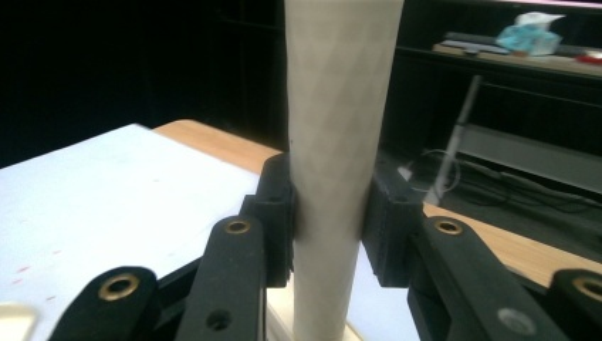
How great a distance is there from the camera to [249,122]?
1.454m

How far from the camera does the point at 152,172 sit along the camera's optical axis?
38.2 cm

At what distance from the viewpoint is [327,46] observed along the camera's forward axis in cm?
6.2

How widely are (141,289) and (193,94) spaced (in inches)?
58.40

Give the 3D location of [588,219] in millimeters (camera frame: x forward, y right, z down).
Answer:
(1476, 1385, 237)

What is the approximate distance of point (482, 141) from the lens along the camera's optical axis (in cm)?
141.8

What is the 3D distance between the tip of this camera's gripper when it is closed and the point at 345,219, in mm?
28

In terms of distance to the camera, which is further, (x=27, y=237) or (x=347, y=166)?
(x=27, y=237)

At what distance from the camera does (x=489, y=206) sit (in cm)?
153.1

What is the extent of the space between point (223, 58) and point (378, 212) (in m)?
1.390

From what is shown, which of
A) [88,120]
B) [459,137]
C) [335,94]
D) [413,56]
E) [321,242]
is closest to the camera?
[335,94]

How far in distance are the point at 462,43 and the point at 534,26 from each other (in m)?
0.199

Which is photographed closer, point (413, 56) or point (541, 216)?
point (413, 56)

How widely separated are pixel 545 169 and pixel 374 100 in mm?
1671

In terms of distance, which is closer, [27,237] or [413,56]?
[27,237]

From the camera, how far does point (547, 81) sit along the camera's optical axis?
0.778 metres

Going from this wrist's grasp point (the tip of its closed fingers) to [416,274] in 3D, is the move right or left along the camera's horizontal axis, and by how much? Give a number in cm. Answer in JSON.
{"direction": "right", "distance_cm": 1.9}

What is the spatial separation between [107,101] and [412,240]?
4.059 feet

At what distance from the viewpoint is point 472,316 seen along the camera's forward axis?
49 millimetres

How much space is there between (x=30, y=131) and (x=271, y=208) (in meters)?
1.122

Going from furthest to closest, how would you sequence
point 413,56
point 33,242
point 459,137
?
1. point 459,137
2. point 413,56
3. point 33,242

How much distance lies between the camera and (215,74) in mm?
1381

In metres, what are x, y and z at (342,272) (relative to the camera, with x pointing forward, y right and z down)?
(0.098, 0.013, 0.032)

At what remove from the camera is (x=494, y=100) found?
4.392ft

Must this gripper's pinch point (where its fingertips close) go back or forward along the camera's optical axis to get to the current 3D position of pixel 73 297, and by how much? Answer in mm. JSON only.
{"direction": "forward", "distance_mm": 118}

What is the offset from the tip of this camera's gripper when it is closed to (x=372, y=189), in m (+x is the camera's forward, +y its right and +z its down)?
(-0.026, 0.011, -0.001)

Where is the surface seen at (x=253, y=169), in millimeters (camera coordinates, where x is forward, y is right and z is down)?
(435, -66, -1)
